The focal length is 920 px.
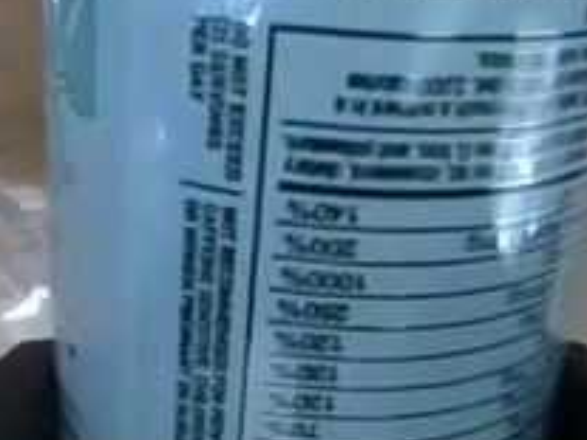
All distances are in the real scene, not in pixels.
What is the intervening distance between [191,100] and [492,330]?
1.29 inches

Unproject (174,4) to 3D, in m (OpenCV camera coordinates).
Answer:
(-0.009, -0.016, 0.070)

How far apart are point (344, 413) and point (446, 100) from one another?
27mm

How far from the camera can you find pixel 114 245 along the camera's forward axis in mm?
79

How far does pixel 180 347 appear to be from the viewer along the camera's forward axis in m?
0.079

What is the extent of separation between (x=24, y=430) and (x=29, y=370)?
11mm

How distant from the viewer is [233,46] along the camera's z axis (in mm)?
69

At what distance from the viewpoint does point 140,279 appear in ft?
0.258

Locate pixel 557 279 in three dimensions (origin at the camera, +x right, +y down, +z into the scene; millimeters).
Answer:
(24, 5, 86)

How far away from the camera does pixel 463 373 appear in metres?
0.081

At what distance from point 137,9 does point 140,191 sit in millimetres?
15

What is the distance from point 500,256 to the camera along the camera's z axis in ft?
0.258

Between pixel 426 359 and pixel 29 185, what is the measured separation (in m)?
0.067

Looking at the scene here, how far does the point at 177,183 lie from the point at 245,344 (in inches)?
0.58

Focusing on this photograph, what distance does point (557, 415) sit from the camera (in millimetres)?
97

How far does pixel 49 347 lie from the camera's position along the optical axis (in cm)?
9.9

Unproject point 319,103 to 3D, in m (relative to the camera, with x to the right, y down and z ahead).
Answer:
(0.002, -0.009, 0.070)

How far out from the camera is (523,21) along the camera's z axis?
7.2 centimetres
